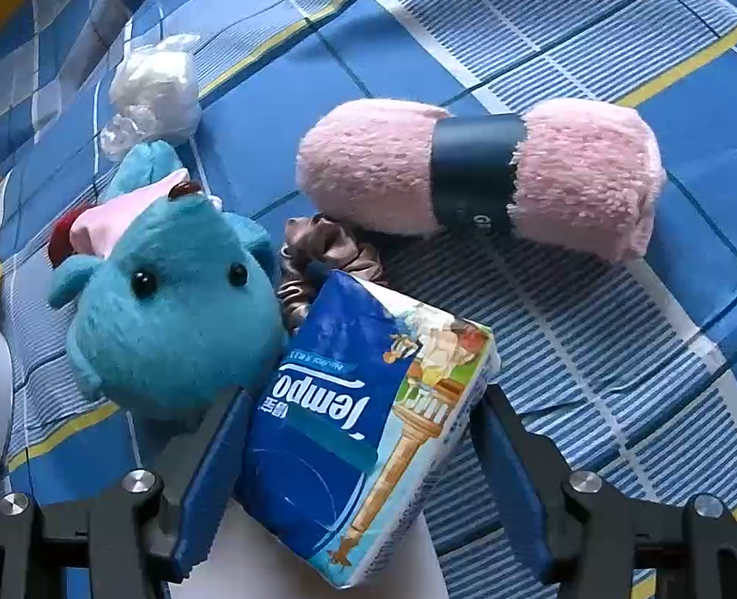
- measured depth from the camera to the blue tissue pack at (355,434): 10 cm.
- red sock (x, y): Can't see any red sock.
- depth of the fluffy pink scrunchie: Can't see any fluffy pink scrunchie.
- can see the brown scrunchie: YES.
